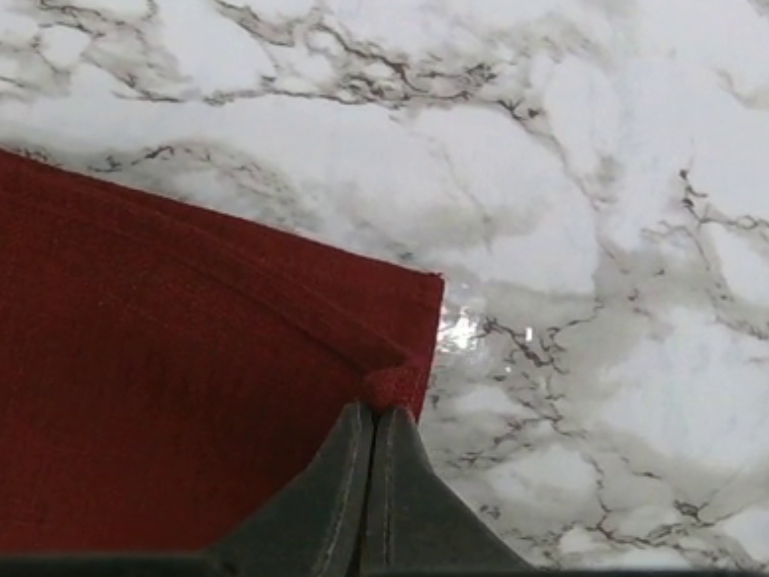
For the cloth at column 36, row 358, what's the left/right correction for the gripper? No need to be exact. Left by 8 centimeters.
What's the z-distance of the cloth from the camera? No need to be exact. 18 centimeters.
